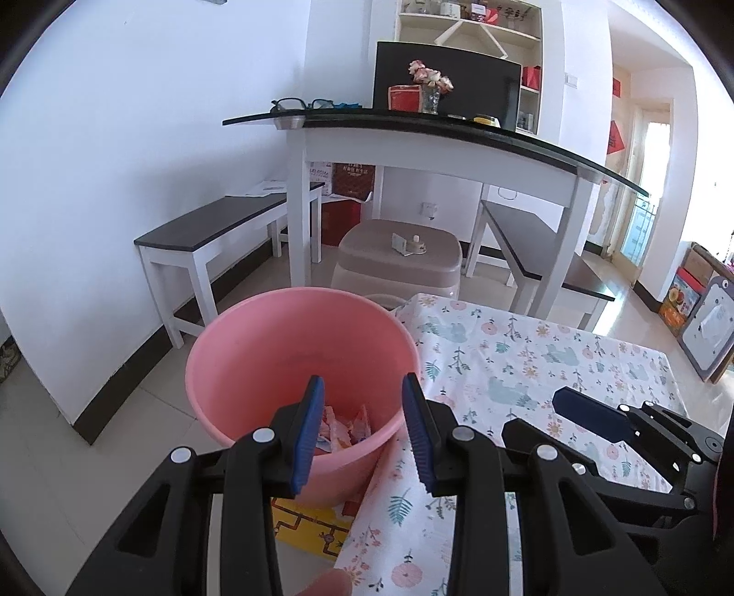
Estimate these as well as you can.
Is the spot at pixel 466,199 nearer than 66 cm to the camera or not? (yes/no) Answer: no
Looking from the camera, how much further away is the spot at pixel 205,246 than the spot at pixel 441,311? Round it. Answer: 28 cm
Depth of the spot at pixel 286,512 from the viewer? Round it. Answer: 31 cm
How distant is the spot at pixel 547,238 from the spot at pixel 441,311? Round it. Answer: 81 cm
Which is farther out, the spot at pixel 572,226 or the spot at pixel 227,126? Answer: the spot at pixel 227,126
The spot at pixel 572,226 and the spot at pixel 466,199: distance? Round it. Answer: 123 cm
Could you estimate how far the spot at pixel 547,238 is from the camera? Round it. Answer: 87 cm
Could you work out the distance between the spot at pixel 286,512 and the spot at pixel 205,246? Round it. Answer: 65 cm
